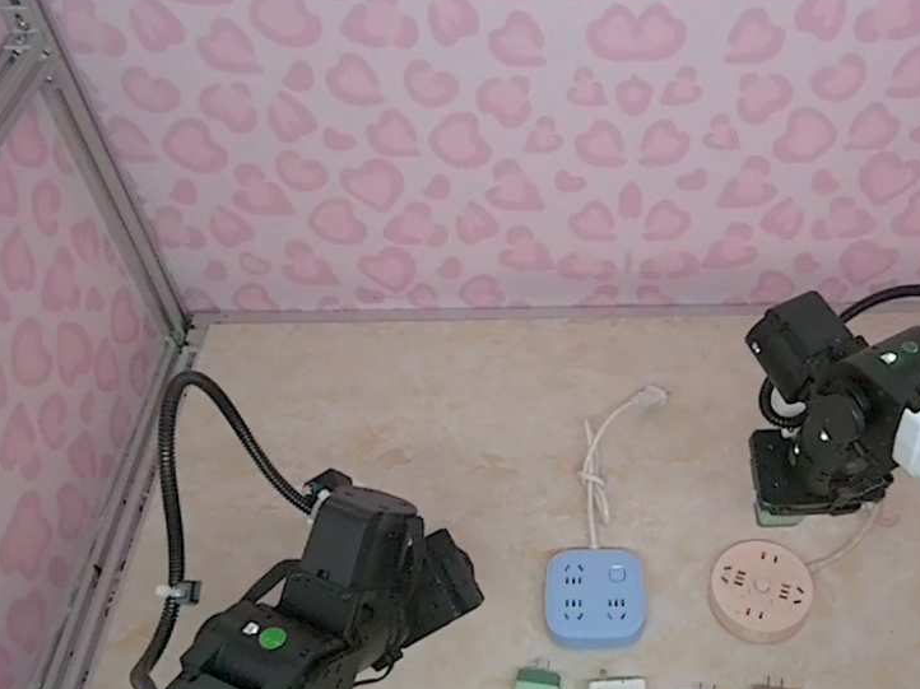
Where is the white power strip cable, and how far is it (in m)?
(650, 395), 1.115 m
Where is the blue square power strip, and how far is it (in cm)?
(598, 599), 93.9 cm
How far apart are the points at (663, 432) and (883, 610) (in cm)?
30.9
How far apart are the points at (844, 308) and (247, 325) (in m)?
0.79
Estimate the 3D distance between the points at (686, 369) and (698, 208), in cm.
19.6
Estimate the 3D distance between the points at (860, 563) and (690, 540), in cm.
17.8
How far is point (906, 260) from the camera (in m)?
1.21
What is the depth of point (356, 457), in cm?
109.2
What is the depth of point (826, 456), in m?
0.71
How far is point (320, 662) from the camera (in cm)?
54.9
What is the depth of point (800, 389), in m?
0.66
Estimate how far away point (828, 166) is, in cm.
110.8
